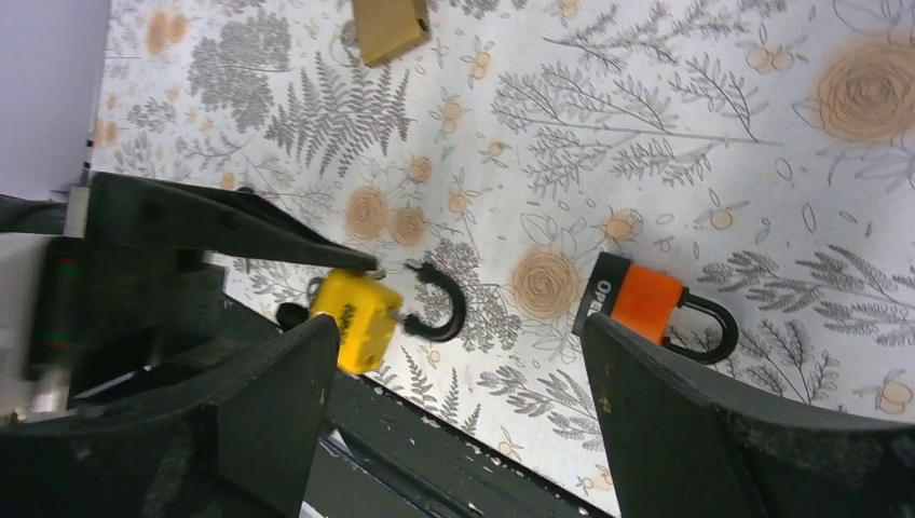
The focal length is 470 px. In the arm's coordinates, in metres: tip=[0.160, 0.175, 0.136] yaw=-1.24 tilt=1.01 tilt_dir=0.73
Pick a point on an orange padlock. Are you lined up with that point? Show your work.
Orange padlock: pixel (633, 294)
Going straight down, the gripper lands at: (586, 299)
Error right in the picture ≈ 0.030 m
Error up in the picture ≈ 0.004 m
Picture right, in the arm's axes = (cos(yaw), sin(yaw)) = (cos(-1.24), sin(-1.24)) = (0.325, -0.946)
Picture up, in the arm's axes = (-sin(yaw), cos(yaw)) = (0.946, 0.325)
Move = error right × picture right + error up × picture up = 0.030 × (0.325, -0.946) + 0.004 × (0.946, 0.325) = (0.014, -0.027) m
Goal = tip + move = (0.160, 0.175) + (0.014, -0.027) = (0.174, 0.148) m
Length of the move = √(0.014² + (-0.027)²) = 0.030 m
Lined up (within 0.02 m)? 0.030 ≥ 0.02, so no
